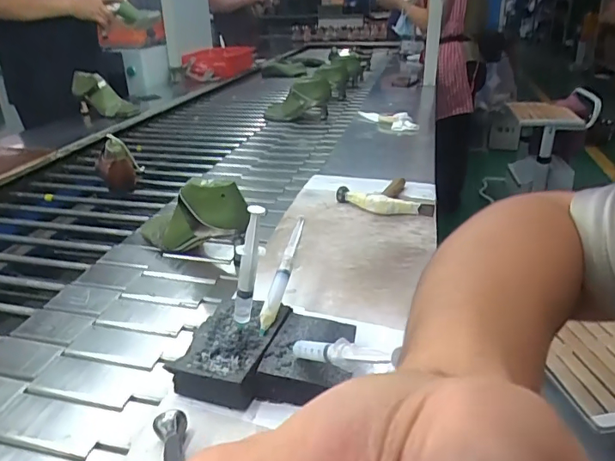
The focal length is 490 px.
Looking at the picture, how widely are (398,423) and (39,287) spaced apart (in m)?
0.81

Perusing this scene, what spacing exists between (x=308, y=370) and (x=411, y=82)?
6.751ft

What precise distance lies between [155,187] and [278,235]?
443 millimetres

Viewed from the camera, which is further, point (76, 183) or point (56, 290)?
point (76, 183)

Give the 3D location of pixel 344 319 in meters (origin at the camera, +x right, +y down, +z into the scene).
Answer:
(0.043, 0.105, 0.576)

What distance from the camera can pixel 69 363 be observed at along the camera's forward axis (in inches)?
23.62

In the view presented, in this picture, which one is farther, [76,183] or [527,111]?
[527,111]

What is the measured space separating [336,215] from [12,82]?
1486mm

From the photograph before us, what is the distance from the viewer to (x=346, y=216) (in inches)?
33.01

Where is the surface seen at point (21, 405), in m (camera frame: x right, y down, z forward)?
(-0.315, 0.193, 0.540)

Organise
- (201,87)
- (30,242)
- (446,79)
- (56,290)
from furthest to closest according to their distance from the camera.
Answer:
(201,87)
(446,79)
(30,242)
(56,290)

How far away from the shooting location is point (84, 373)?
585mm

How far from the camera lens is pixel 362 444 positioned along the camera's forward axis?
0.300 ft

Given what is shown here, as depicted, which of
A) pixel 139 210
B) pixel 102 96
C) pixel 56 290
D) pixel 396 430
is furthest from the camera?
pixel 102 96

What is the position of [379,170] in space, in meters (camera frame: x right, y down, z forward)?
(0.161, -0.134, 1.100)

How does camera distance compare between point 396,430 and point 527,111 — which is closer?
point 396,430

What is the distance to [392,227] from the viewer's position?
802mm

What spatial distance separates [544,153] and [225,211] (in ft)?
6.68

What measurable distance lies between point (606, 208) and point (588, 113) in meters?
2.45

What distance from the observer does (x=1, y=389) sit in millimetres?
563

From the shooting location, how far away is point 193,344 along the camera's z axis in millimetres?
490

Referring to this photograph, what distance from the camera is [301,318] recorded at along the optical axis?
52.5cm

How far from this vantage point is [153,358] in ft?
2.00
